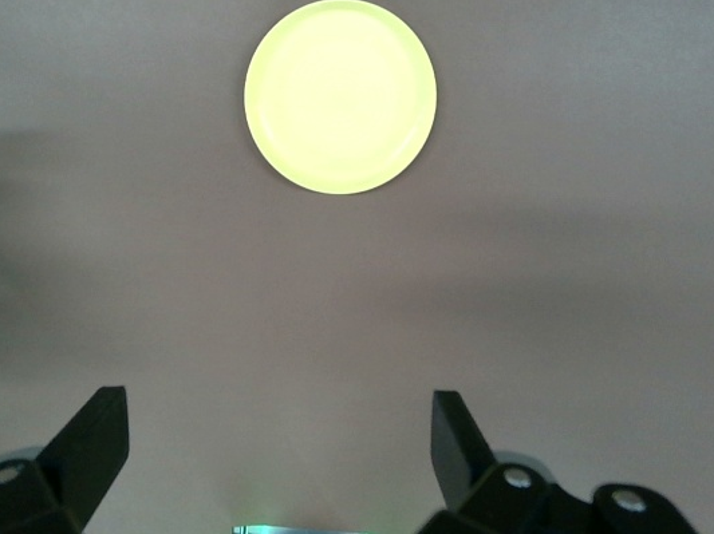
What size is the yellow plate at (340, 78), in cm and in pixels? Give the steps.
Physical span ≈ 18.3 cm
Opposite edges: (272, 164), (408, 28)
Span in the image = √((408 - 272)² + (164 - 28)²) = 192 px
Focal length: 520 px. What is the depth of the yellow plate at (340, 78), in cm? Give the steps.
Depth = focal length · physical span / span in the image = 520 · 18.3 / 192 = 49.6 cm
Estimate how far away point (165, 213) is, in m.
0.545
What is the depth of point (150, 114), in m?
0.520
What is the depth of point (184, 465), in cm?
62.0
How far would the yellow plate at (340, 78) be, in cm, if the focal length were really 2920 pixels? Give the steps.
Depth = focal length · physical span / span in the image = 2920 · 18.3 / 192 = 278.3 cm
